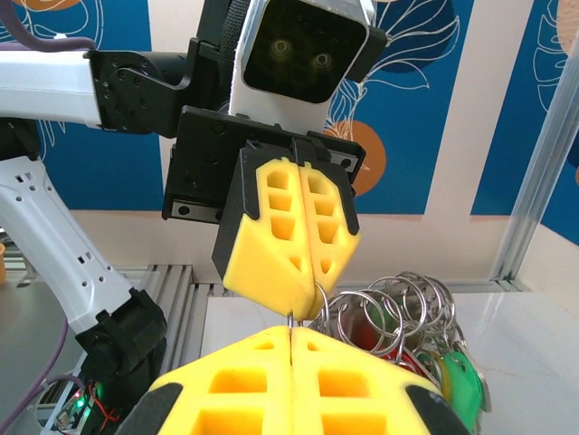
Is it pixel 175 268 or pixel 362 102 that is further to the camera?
pixel 175 268

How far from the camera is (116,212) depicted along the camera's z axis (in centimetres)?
68.5

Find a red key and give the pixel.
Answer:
(366,331)

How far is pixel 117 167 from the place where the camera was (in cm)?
64.6

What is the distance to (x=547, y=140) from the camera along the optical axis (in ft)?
2.30

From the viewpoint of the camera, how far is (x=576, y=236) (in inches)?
26.69

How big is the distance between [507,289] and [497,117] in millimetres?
383

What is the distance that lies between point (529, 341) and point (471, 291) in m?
0.18

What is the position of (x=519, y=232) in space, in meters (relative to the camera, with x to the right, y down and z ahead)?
(0.520, 0.033, 0.790)

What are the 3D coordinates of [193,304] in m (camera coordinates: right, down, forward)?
(-0.178, 0.162, 0.667)

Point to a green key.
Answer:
(460, 376)

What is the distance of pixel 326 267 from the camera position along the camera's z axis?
13.1 cm

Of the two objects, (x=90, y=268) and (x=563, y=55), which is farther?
(x=563, y=55)

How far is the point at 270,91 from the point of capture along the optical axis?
156mm

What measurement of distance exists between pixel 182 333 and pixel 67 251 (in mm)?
269

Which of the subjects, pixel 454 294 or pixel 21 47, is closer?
pixel 21 47

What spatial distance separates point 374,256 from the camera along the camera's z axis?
2.617ft

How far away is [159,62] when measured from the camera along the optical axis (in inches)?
9.72

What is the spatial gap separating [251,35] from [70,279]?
1.133 ft
